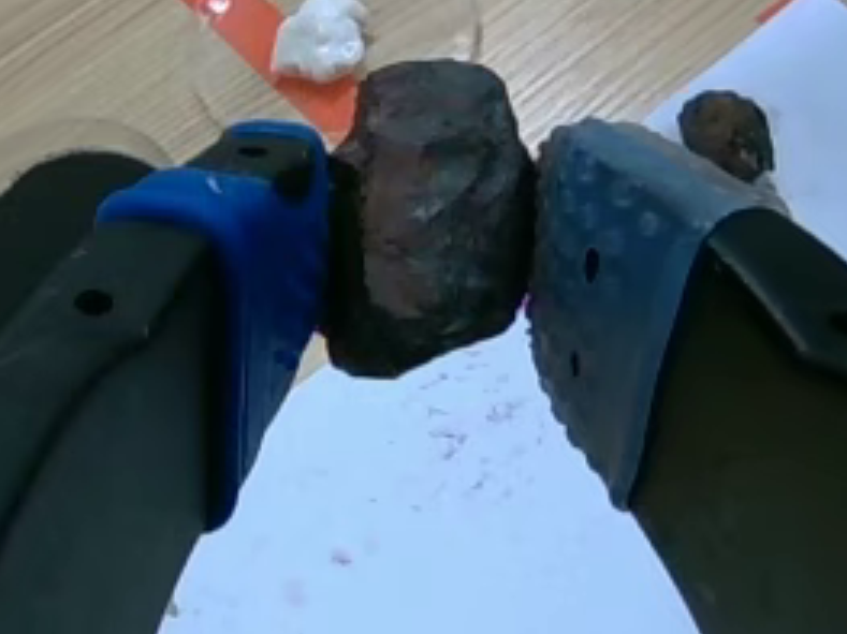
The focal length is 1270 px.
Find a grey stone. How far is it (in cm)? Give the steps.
Position in the image: (429, 249)
Edges: (333, 214), (532, 226)
Size in pixels = √((532 - 333)² + (226 - 214)²) = 199 px
Real size ≈ 2.0 cm
Depth = focal length × real size / size in pixels = 1270 × 2.0 / 199 = 12.8 cm
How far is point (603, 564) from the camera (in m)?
0.283
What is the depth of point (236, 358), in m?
0.119
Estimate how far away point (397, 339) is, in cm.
13.4
